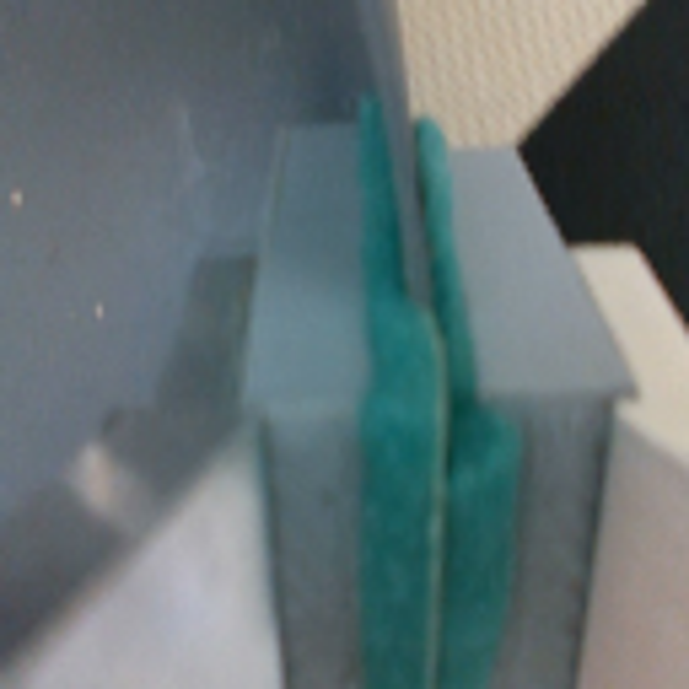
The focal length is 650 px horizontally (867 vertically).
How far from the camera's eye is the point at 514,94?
0.527ft

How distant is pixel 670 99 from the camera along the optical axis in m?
0.16

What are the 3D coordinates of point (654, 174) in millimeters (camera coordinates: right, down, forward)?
(78, -33, 166)

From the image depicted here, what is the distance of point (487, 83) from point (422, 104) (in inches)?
0.62

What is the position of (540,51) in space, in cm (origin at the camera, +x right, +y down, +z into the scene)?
(4.7, -5.3, 15.7)

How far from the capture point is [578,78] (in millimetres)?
159

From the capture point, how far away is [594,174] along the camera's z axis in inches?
6.55

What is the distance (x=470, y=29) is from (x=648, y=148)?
50 mm

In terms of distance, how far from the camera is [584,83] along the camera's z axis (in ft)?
0.52

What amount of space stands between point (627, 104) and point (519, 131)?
0.084 ft

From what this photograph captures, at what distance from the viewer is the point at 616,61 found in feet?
0.52

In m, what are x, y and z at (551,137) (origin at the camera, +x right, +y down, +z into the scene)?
(0.052, -0.040, 0.164)

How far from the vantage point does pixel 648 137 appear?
16.3 centimetres

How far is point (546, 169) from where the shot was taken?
0.17 metres

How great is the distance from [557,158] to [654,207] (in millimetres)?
27

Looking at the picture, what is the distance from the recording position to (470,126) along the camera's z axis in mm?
163
